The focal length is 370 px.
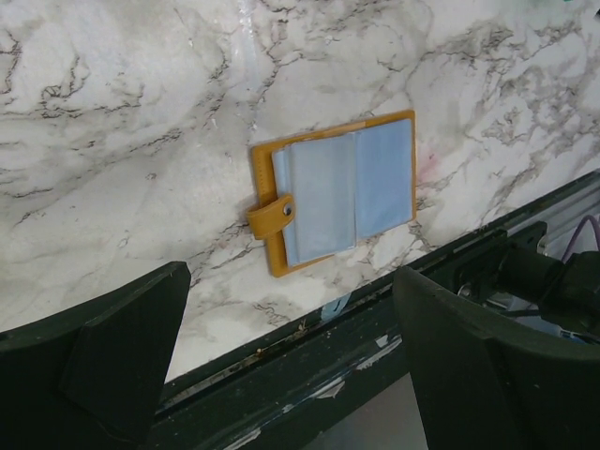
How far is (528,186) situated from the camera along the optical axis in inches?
18.74

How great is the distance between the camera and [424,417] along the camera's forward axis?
0.110 metres

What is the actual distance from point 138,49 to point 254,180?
10.4 cm

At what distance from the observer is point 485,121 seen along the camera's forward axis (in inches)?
15.14

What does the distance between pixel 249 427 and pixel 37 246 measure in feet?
0.767

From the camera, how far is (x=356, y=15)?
0.866 ft

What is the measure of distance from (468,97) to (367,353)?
281mm

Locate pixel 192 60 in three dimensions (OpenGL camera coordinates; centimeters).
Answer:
(-6.4, 9.9, -21.3)

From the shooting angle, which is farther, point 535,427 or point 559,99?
point 559,99

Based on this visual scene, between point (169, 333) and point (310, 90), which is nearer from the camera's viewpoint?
point (169, 333)

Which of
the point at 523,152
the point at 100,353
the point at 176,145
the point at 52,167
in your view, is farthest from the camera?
the point at 523,152

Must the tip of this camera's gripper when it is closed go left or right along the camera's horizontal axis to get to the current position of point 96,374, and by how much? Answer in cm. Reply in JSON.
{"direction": "left", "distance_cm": 4.1}

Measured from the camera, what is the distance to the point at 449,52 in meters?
0.326

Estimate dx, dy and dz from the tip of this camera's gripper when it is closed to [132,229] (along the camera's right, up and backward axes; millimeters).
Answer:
(-97, 19, -74)

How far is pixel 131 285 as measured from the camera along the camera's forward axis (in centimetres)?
11.4

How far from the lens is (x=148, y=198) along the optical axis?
8.77 inches

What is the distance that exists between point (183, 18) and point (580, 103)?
52.8cm

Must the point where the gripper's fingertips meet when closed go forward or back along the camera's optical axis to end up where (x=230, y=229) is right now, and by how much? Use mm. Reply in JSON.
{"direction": "forward", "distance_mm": 110}

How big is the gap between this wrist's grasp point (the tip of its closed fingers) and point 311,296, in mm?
178

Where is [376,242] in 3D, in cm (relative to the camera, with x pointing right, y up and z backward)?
(7.0, -1.2, -34.7)

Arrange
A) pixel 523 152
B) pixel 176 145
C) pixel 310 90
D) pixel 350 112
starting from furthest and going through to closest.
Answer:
pixel 523 152 > pixel 350 112 > pixel 310 90 > pixel 176 145

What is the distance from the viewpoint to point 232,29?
0.220m

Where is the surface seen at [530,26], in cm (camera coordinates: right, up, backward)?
(23.8, 21.2, -37.9)

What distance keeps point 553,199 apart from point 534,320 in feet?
0.636

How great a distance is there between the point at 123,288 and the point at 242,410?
25.1cm

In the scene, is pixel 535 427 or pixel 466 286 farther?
pixel 466 286

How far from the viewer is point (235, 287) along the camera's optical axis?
0.276m
